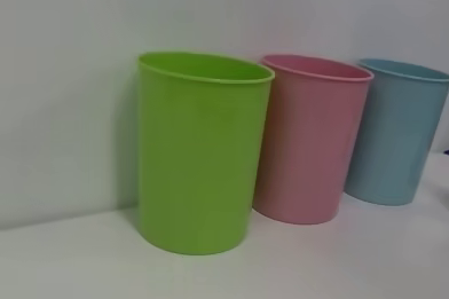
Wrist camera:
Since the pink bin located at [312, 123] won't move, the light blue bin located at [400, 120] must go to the left in the image to meet it.
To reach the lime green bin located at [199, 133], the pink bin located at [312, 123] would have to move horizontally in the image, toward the left.
